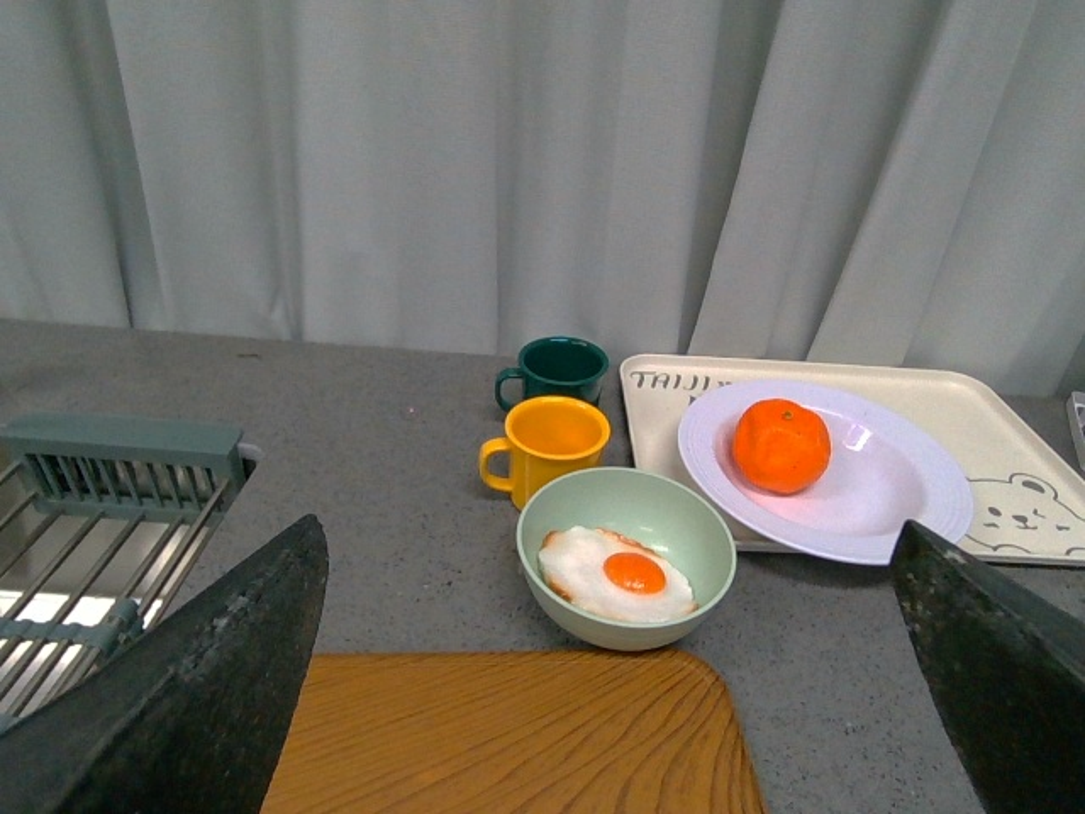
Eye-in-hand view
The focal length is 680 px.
**How far does the orange at (x=782, y=448) sit from the plate at (x=890, y=475) (inches)?**
5

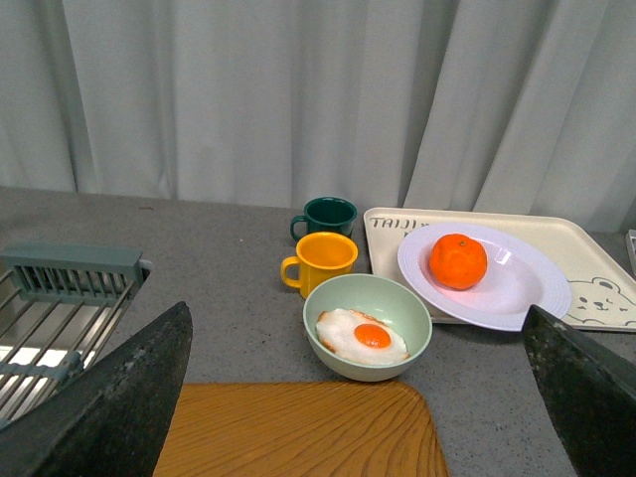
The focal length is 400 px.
**How far does the plate at (x=522, y=278) sit from the orange at (x=458, y=260) (inches)?**
5

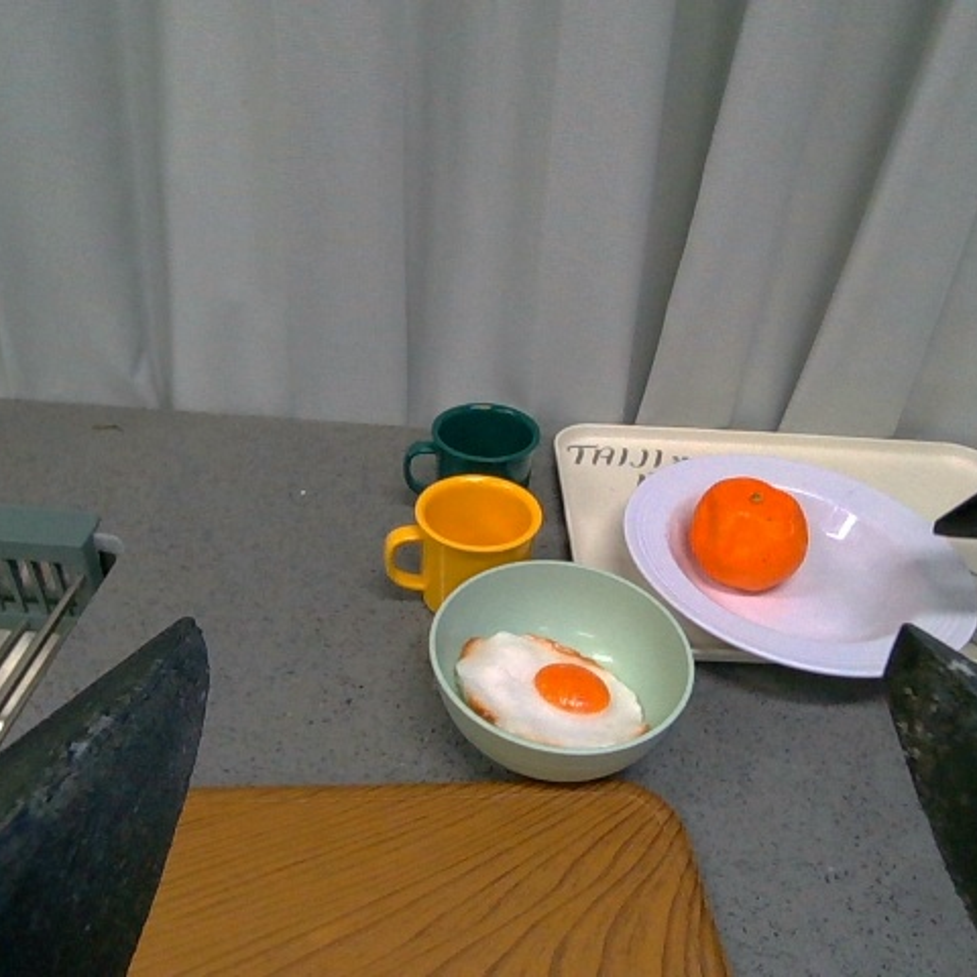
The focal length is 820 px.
**How far does the plate at (x=876, y=570) sit from the orange at (x=748, y=534) (inches)?**
5

